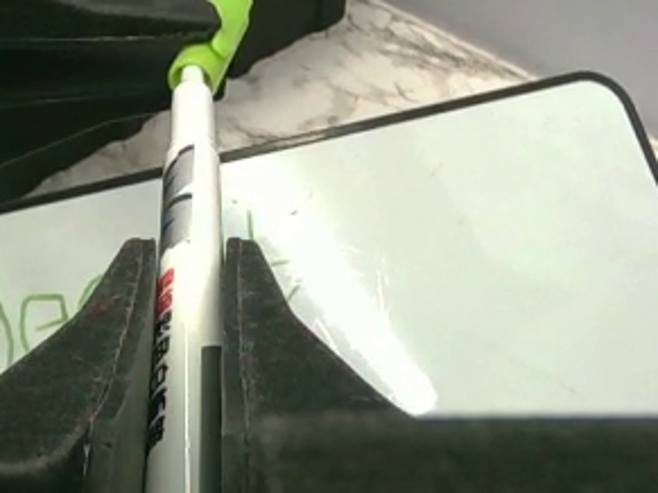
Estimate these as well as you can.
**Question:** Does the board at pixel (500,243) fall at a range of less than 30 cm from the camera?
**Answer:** no

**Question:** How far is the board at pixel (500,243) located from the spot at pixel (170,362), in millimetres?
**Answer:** approximately 374 mm

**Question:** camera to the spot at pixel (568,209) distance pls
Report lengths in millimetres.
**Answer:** approximately 480 mm

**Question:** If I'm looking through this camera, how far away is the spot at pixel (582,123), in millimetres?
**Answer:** approximately 493 mm

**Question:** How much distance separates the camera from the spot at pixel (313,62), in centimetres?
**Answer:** approximately 79.2 cm

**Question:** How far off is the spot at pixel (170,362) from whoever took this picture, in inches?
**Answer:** approximately 4.3 in

